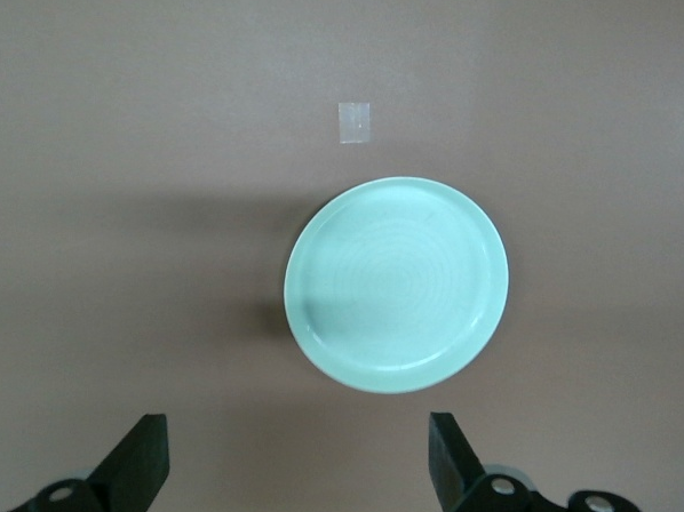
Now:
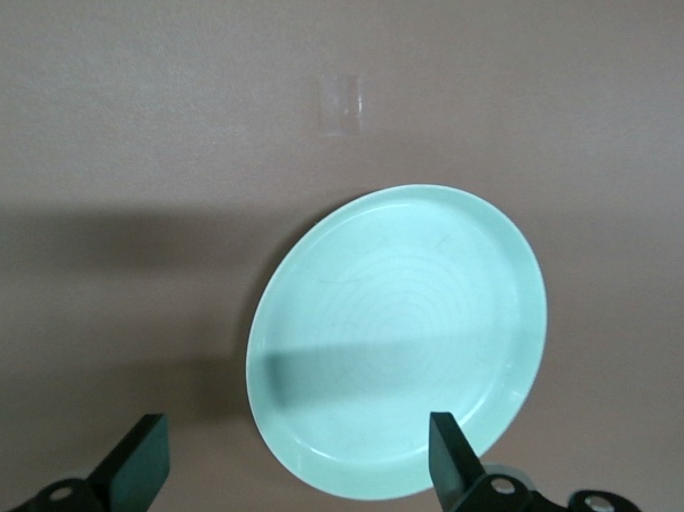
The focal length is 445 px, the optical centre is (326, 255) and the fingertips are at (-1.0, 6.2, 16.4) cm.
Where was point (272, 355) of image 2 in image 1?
[302, 288]
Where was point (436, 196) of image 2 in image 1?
[421, 185]
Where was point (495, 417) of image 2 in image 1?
[469, 349]
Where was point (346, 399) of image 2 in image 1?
[355, 323]
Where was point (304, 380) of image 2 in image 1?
[327, 307]
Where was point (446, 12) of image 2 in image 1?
[439, 55]
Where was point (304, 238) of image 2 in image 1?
[323, 209]
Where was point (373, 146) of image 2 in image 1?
[378, 149]
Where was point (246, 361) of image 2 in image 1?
[284, 291]
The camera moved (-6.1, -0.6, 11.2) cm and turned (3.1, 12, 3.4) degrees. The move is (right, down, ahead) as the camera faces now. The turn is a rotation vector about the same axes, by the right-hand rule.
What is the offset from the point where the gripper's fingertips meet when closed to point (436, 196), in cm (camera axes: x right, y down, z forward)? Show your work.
In image 1: (421, 185)
Lens distortion: small
Without the rotation = (421, 185) rotated by (-3.1, -12, -3.4) degrees = (323, 208)
Shift in x = 323 - 436 = -113 px
Pixels from centre = 323 - 326 = -3 px
Depth = (focal length * move right - pixels from centre * move ahead) / shift = (445 * (-6.1) - (-3) * 11.2) / (-113) = (-2714.5 - (-33.6)) / (-113) = -2680.9 / (-113) = 23.7 cm
Right of the camera = (x - centre x) * depth / focal length = (436 - 326) * 23.7 / 445 = 5.9 cm
Down from the camera = (y - centre y) * depth / focal length = (196 - 255) * 23.7 / 445 = -3.1 cm
Offset = (right, down, depth) - fingertips = (5.9, -3.1, 23.7) - (-1.0, 6.2, 16.4) = (6.9, -9.3, 7.3) cm
Between the fingers? no
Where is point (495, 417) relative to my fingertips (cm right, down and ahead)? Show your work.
In image 1: (469, 349)
Lens distortion: small
Without the rotation = (469, 349) rotated by (-3.1, -12, -3.4) degrees = (378, 364)
Shift in x = 378 - 495 = -117 px
Pixels from centre = 378 - 326 = 52 px
Depth = (focal length * move right - pixels from centre * move ahead) / shift = (445 * (-6.1) - 52 * 11.2) / (-117) = (-2714.5 - 582.4) / (-117) = -3296.9 / (-117) = 28.2 cm
Right of the camera: about 10.8 cm
Down from the camera: about 10.4 cm
Offset = (right, down, depth) - fingertips = (10.8, 10.4, 28.2) - (-1.0, 6.2, 16.4) = (11.8, 4.2, 11.8) cm
Between the fingers? no
